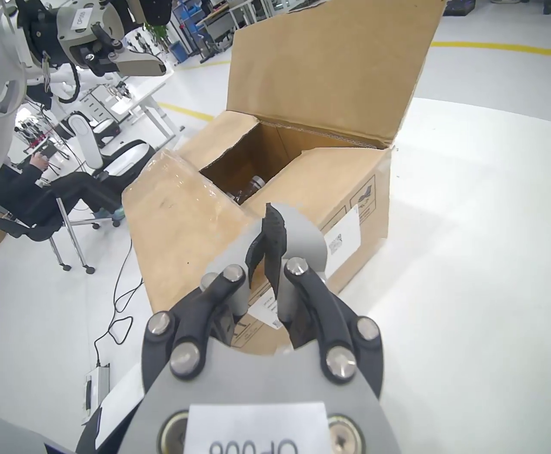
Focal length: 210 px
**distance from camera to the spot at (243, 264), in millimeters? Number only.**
92

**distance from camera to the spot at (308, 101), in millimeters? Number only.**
224

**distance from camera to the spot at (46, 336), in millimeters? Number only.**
1418

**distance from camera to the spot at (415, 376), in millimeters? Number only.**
192

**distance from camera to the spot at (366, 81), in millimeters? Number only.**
167

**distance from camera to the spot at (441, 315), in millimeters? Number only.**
210

